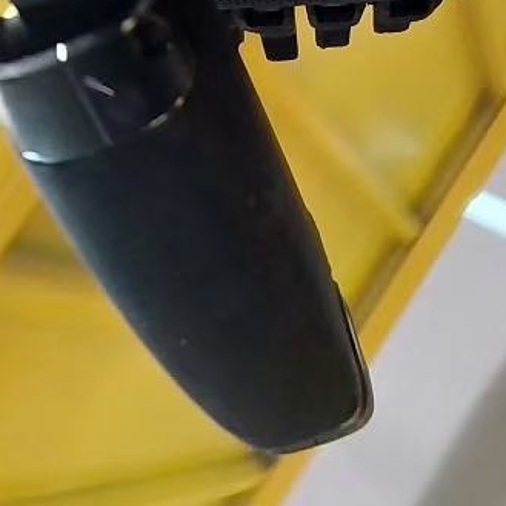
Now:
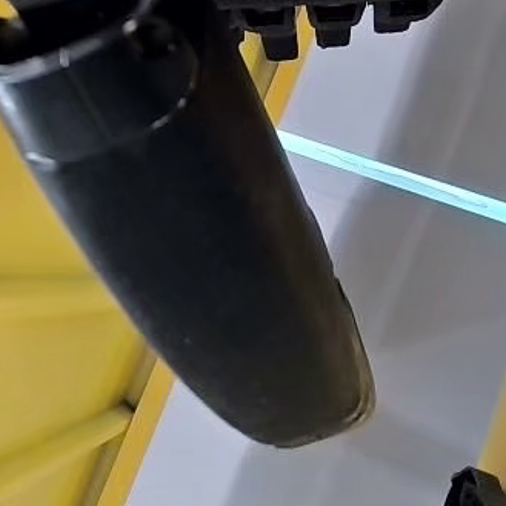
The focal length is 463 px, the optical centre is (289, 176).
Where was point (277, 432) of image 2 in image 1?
on the gripper
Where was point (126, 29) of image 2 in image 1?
on the gripper
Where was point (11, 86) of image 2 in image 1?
on the gripper
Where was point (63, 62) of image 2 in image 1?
on the gripper
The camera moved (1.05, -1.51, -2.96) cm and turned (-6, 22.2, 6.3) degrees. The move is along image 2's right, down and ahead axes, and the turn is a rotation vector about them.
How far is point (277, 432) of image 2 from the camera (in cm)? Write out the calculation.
Same point in image 1: it moves with the camera, so can't triangulate
Depth by eye ≈ 8.1 cm
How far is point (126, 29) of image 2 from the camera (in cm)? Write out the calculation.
Same point in image 1: it moves with the camera, so can't triangulate
Depth by eye ≈ 4.9 cm
